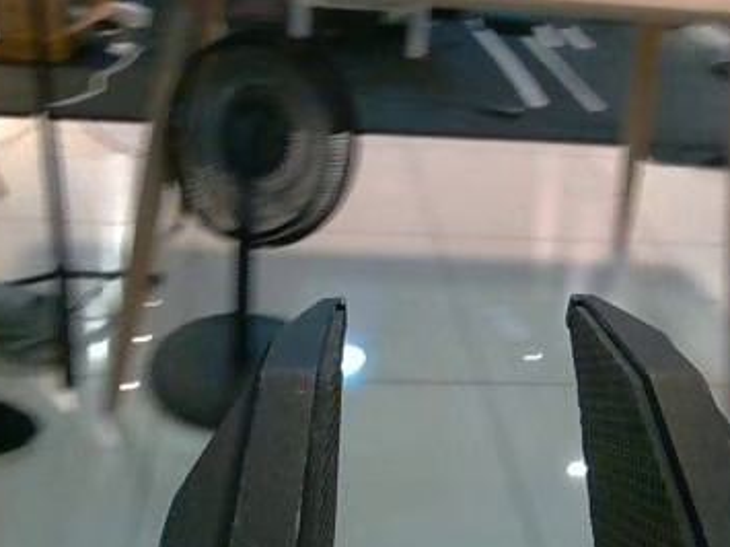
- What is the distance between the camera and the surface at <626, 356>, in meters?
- 0.087 m
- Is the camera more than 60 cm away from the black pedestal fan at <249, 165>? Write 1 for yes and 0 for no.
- 1
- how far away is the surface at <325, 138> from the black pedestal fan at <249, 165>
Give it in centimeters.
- 11.8 cm
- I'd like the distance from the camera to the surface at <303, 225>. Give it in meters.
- 1.148 m
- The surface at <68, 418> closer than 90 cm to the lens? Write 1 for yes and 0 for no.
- 0
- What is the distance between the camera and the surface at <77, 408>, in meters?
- 1.243 m
